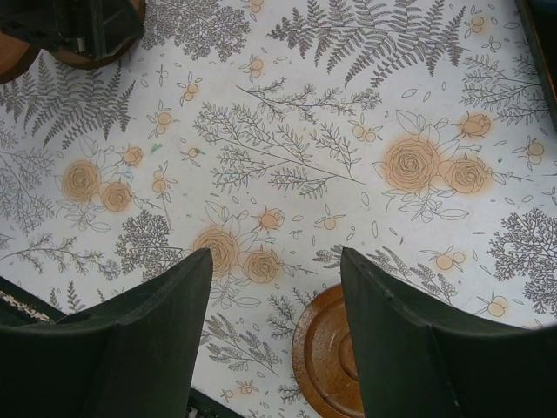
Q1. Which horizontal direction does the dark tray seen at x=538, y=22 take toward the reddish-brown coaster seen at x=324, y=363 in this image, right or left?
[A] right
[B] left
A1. B

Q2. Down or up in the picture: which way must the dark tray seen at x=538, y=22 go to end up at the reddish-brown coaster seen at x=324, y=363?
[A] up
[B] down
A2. B

